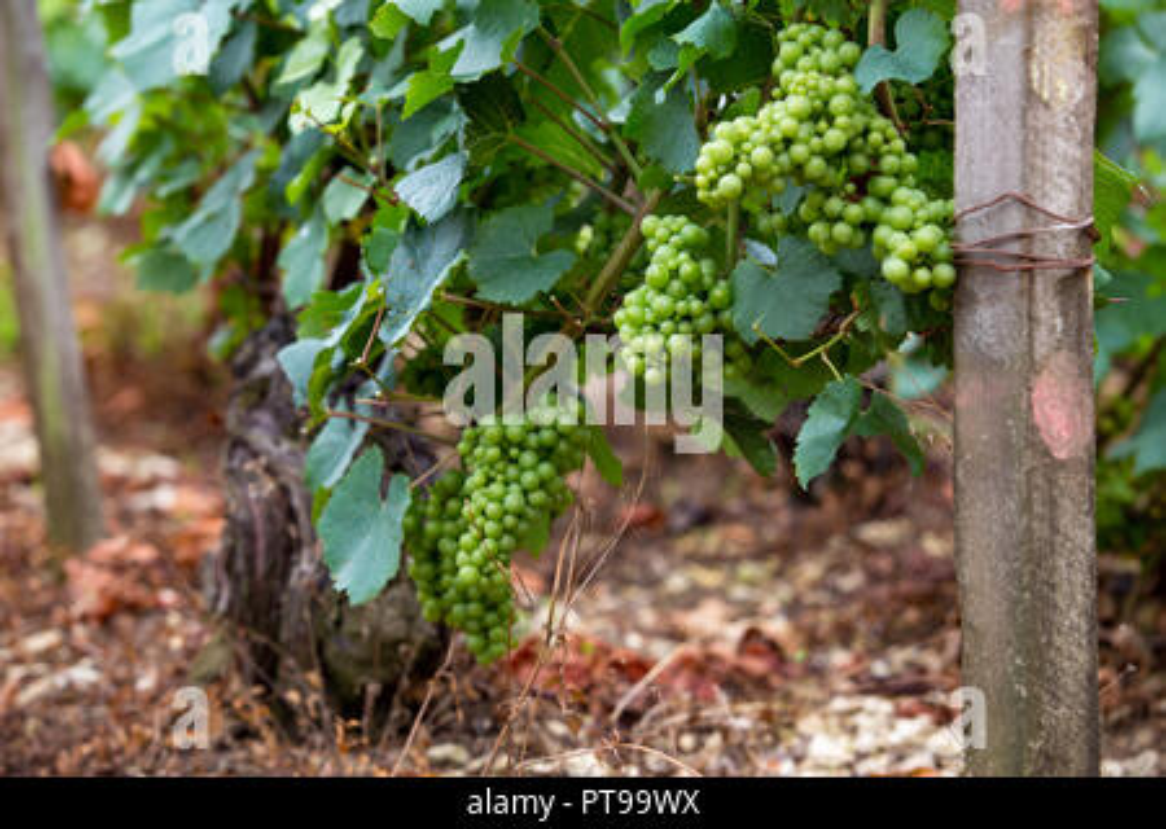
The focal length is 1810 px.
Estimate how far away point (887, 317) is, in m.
0.83
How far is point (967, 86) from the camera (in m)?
0.80
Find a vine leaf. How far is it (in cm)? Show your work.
Pixel: (364, 529)
Opposite edges: (353, 604), (374, 446)
Span in pixels = √((374 - 353)² + (604 - 446)²) = 159 px
Physical span ≈ 8.5 cm
Depth = focal length × physical span / span in pixels = 1810 × 8.5 / 159 = 96.8 cm
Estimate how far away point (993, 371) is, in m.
0.80
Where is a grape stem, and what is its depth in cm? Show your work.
Pixel: (592, 99)
Opposite edges: (540, 27), (638, 177)
Span in pixels = √((638 - 540)² + (177 - 27)²) = 179 px
Physical span ≈ 9.3 cm
Depth = focal length × physical span / span in pixels = 1810 × 9.3 / 179 = 94.0 cm
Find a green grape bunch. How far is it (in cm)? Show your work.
Pixel: (830, 167)
Opposite edges: (768, 104), (949, 288)
Span in pixels = √((949 - 768)² + (288 - 104)²) = 258 px
Physical span ≈ 11.6 cm
Depth = focal length × physical span / span in pixels = 1810 × 11.6 / 258 = 81.4 cm
